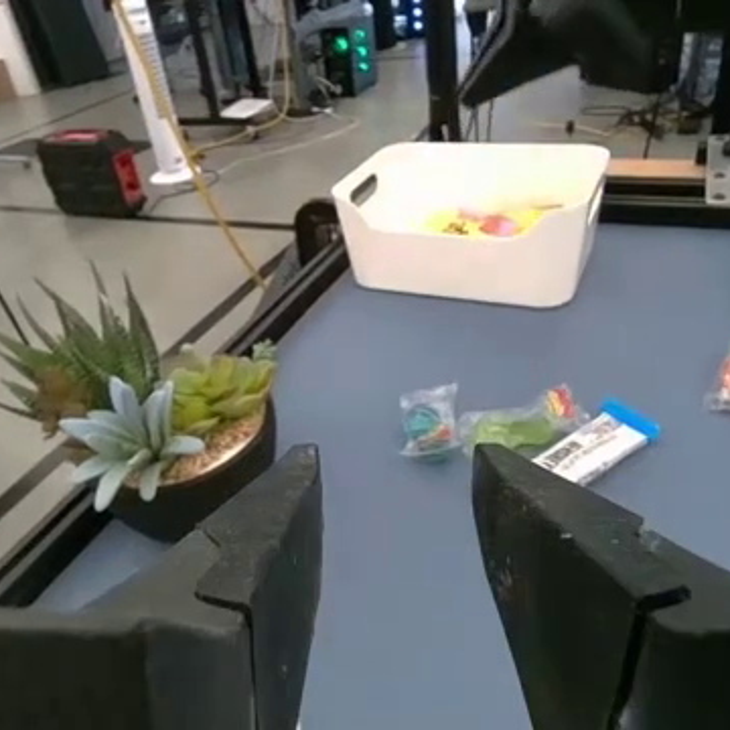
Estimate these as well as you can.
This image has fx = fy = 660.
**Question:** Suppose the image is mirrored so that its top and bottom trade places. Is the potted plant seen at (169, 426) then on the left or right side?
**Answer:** Left

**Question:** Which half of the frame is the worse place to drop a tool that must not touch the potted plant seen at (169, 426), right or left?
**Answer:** Left

